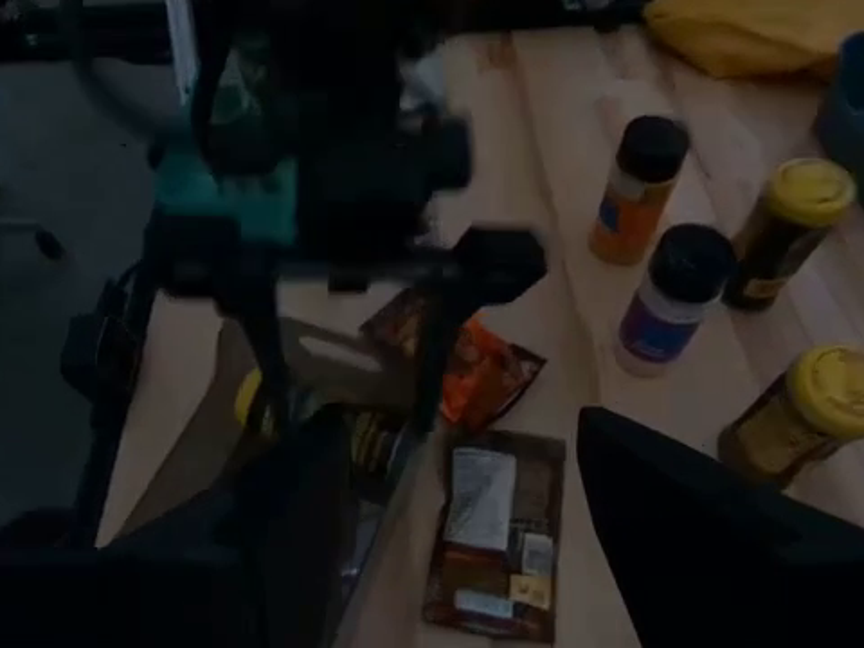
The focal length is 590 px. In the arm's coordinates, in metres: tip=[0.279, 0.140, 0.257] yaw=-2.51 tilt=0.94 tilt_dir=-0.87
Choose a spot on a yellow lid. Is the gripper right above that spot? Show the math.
Yellow lid: at (839, 384)
Spot straight below the gripper: (477, 613)
Gap right in the image ≈ 0.185 m
Gap up in the image ≈ 0.092 m
Image right, in the arm's axes = (cos(yaw), sin(yaw)) = (cos(-2.51), sin(-2.51)) = (-0.807, -0.590)
Image up, in the arm's axes = (-sin(yaw), cos(yaw)) = (0.590, -0.807)
Move = gap right * image right + gap up * image up = 0.185 * (-0.807, -0.590) + 0.092 * (0.590, -0.807) = (-0.095, -0.183) m
Goal = tip + move = (0.279, 0.140) + (-0.095, -0.183) = (0.184, -0.043) m
Length of the move = sqrt((-0.095)^2 + (-0.183)^2) = 0.206 m
Lined up (within 0.02 m)? 0.206 >= 0.02, so no
